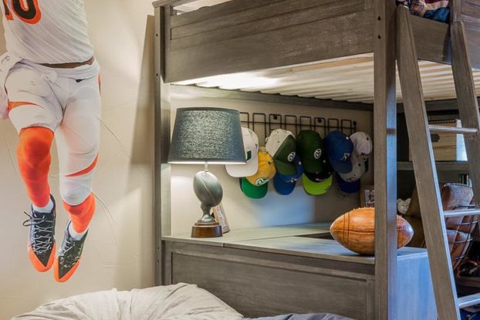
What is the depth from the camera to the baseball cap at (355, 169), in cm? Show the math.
Edges: (363, 156), (346, 182)
True span across the view ~ 19.3 cm
Span in the image = sqrt((363 - 346)**2 + (182 - 156)**2) = 31 px
Focal length ~ 690 px
Depth = focal length * true span / span in the image = 690 * 19.3 / 31 = 429.6 cm
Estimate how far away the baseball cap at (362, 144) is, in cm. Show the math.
Edges: (362, 131), (362, 156)
True span across the view ~ 15.9 cm
Span in the image = 156 - 131 = 25 px
Depth = focal length * true span / span in the image = 690 * 15.9 / 25 = 438.8 cm
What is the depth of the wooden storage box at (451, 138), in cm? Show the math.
Edges: (448, 120), (448, 161)
True span across the view ~ 25.7 cm
Span in the image = 161 - 120 = 41 px
Depth = focal length * true span / span in the image = 690 * 25.7 / 41 = 432.5 cm
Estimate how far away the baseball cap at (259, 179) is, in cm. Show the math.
Edges: (270, 155), (245, 196)
True span across the view ~ 27.4 cm
Span in the image = sqrt((270 - 245)**2 + (196 - 155)**2) = 48 px
Depth = focal length * true span / span in the image = 690 * 27.4 / 48 = 393.9 cm
